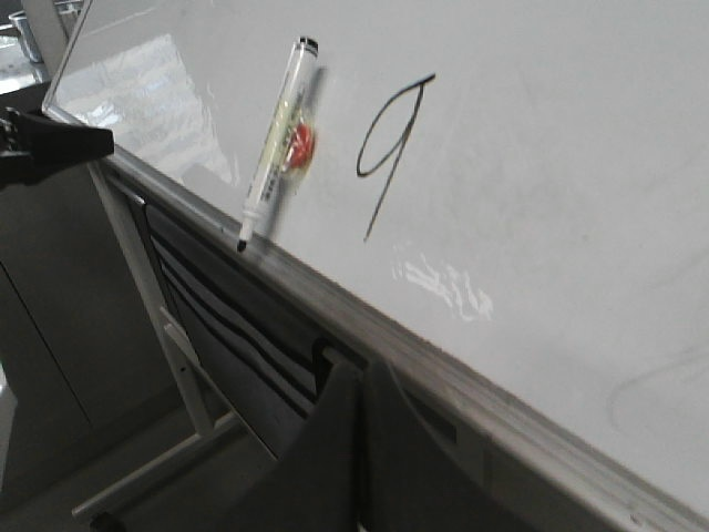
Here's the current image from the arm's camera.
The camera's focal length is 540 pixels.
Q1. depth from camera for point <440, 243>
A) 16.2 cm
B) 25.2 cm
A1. B

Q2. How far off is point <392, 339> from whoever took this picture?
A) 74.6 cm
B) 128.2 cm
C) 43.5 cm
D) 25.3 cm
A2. D

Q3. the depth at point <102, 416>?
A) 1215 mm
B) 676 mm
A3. A

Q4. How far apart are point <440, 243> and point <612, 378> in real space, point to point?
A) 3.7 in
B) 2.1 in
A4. A

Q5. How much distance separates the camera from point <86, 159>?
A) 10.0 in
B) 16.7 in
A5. B

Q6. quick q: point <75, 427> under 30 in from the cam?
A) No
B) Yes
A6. A

